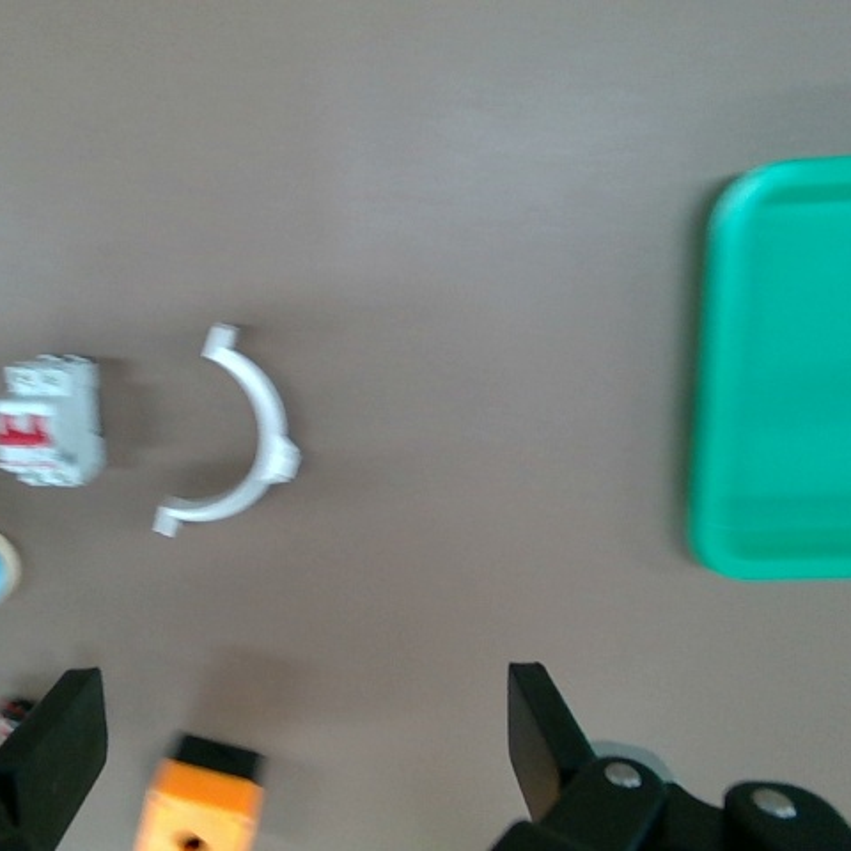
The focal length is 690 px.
Does the extended centerline of the gripper come within 2 cm of the white curved clip near <279, 456>? Yes or no?
no
State whether the green tray near <802, 477> appears left or right of the gripper.
right
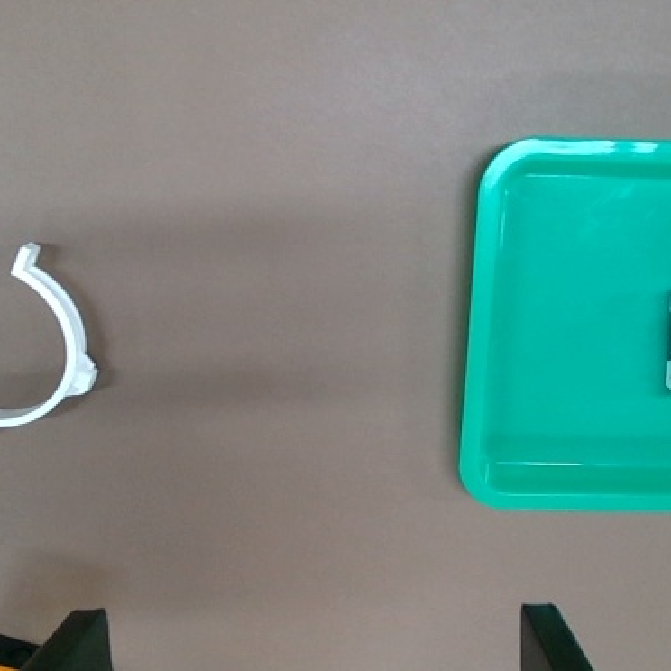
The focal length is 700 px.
State whether the green tray near <592, 226> appears left or right of the gripper.
right
